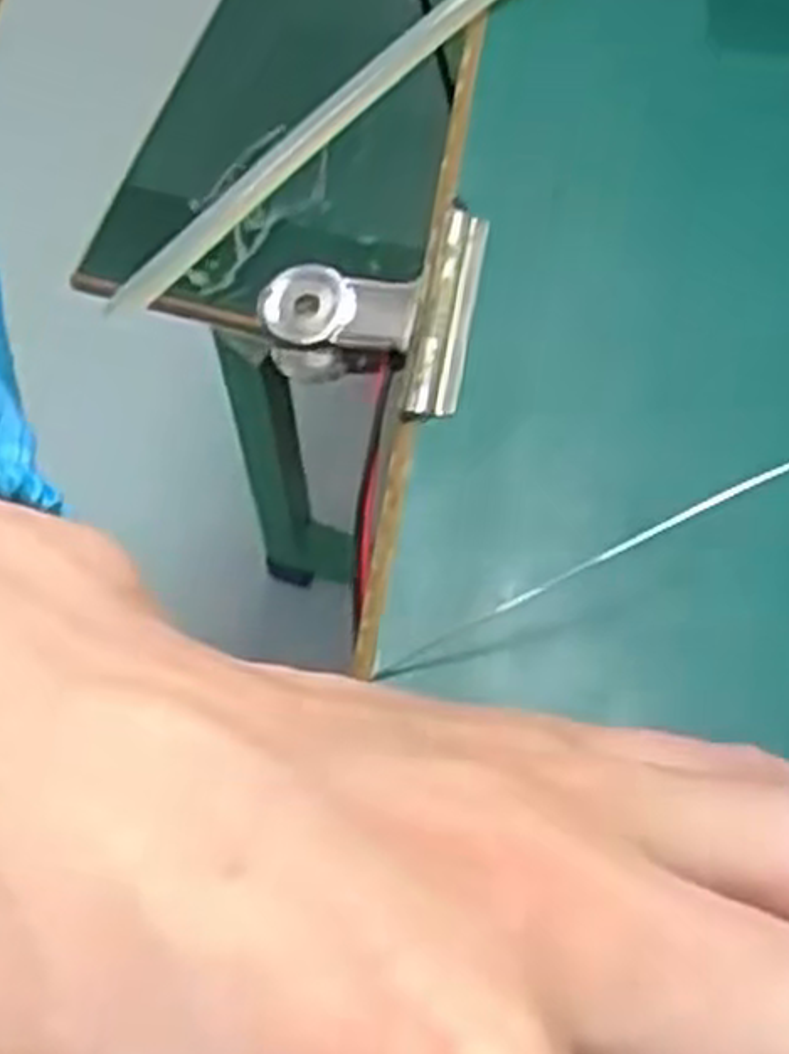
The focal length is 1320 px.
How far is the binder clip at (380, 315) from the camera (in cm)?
28.3
